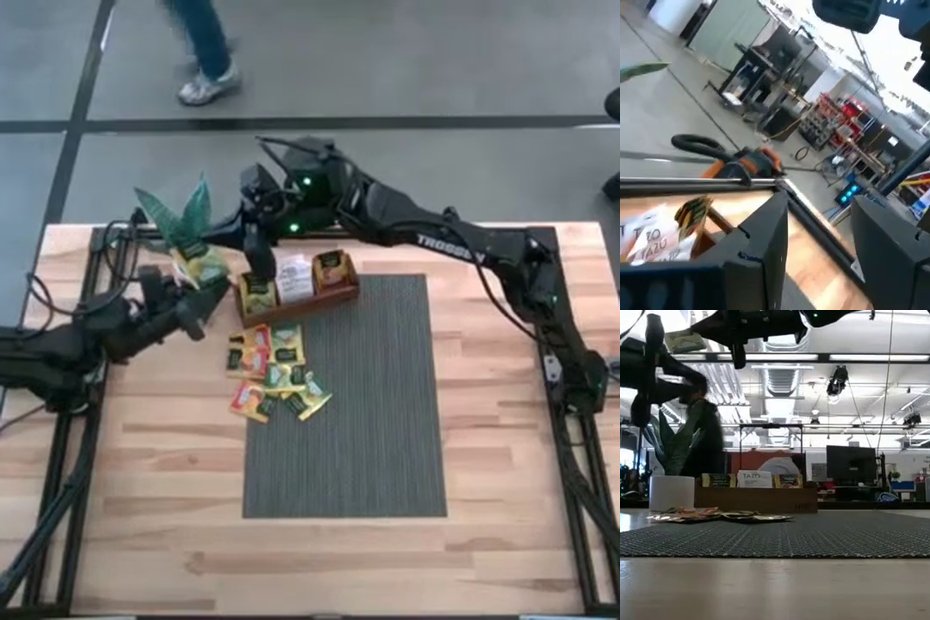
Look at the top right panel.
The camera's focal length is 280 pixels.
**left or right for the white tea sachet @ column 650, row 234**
That's left.

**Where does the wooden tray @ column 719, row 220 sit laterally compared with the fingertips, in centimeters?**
I'd say 11.8 cm left.

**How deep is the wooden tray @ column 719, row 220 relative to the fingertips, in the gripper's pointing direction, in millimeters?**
231 mm from the fingertips.

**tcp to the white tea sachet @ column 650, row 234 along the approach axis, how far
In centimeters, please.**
12.7 cm along the approach axis.

